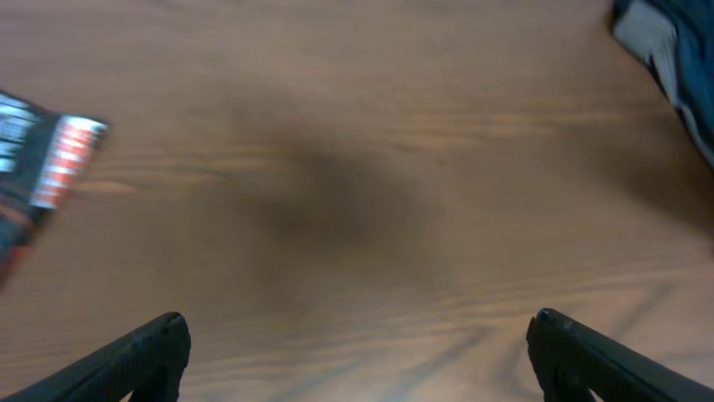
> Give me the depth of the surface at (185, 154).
Somewhere near 0.344 metres.
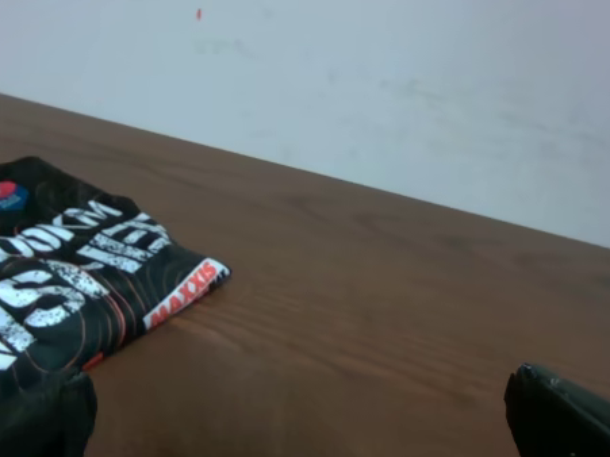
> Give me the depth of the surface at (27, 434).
Somewhere near 0.072 metres.
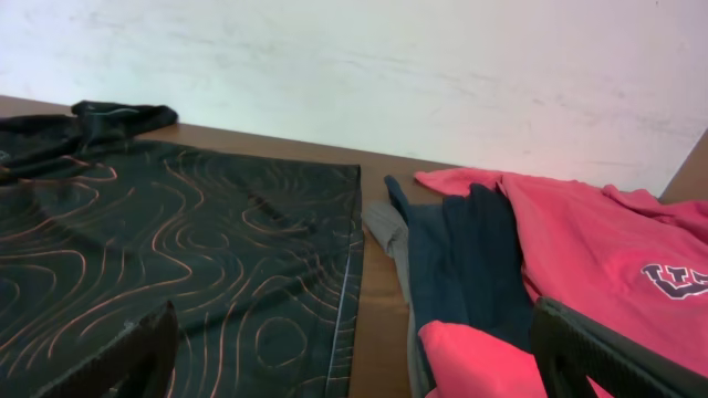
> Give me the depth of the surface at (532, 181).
Somewhere near 0.518 metres.
